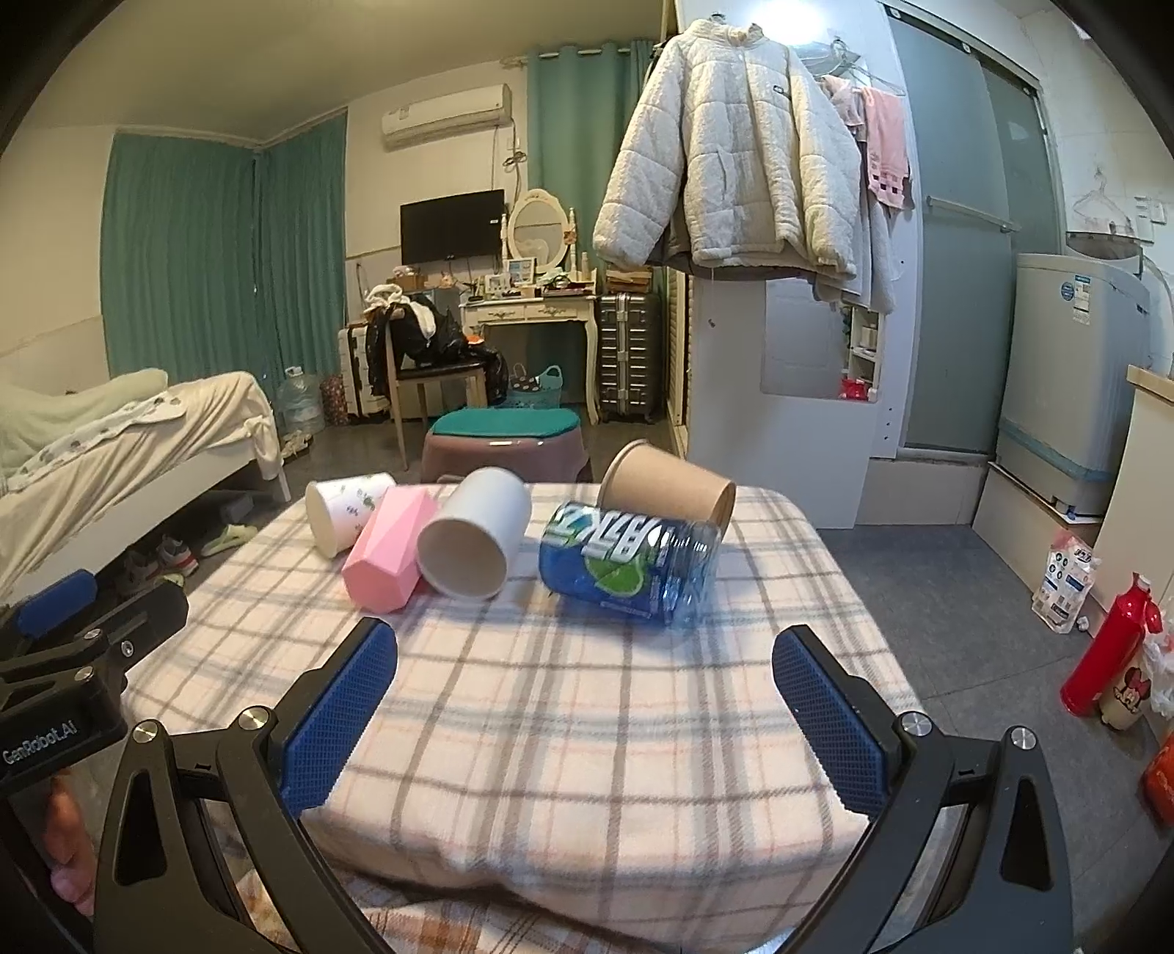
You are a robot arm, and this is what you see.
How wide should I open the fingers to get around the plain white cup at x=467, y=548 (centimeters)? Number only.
6.3
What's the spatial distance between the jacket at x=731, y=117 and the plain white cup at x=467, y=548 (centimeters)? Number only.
112.6
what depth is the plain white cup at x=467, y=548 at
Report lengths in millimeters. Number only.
305
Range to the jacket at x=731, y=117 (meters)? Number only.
0.763
